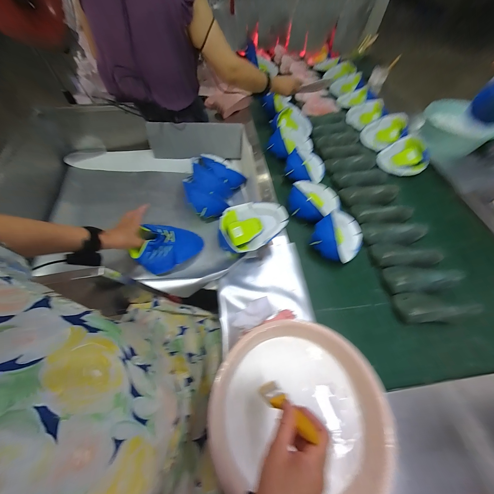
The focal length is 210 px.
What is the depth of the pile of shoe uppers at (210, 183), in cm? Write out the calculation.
Opposite edges: (226, 161), (193, 209)
Actual size across the line of sight: about 20.2 cm
Size in the image = sqrt((226 - 193)^2 + (209 - 161)^2) = 58 px
Depth = focal length * actual size / size in the image = 210 * 20.2 / 58 = 73.1 cm
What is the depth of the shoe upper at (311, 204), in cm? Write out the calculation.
Opposite edges: (287, 202), (340, 202)
Actual size across the line of sight: about 19.8 cm
Size in the image = 340 - 287 = 53 px
Depth = focal length * actual size / size in the image = 210 * 19.8 / 53 = 78.5 cm
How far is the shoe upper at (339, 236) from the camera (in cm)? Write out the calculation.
Opposite edges: (319, 220), (356, 255)
Actual size across the line of sight: about 17.0 cm
Size in the image = sqrt((356 - 319)^2 + (255 - 220)^2) = 51 px
Depth = focal length * actual size / size in the image = 210 * 17.0 / 51 = 70.0 cm
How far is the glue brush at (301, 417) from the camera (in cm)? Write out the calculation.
Opposite edges: (263, 384), (319, 442)
Actual size across the line of sight: about 12.6 cm
Size in the image = sqrt((319 - 263)^2 + (442 - 384)^2) = 81 px
Depth = focal length * actual size / size in the image = 210 * 12.6 / 81 = 32.7 cm
